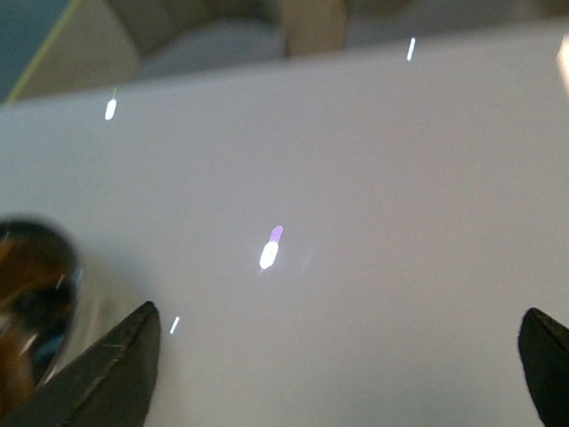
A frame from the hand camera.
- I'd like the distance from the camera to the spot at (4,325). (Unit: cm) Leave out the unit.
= 43.3
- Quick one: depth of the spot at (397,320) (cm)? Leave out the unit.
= 43.3
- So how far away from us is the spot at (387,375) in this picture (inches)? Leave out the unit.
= 15.9
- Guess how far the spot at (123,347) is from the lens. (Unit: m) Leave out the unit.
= 0.084
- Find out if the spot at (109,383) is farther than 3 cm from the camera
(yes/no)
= Yes.
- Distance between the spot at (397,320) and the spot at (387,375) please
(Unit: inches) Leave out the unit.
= 2.0
